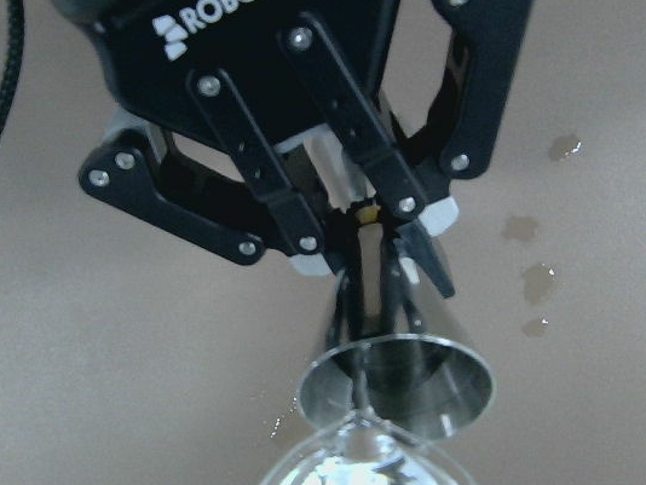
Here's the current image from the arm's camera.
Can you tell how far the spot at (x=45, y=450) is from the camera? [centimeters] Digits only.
39.1
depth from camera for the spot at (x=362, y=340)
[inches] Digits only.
4.8
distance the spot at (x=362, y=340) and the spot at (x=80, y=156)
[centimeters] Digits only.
27.9
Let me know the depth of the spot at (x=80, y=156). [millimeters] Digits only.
339
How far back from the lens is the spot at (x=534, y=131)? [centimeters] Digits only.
31.3
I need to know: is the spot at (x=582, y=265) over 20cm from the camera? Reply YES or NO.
YES
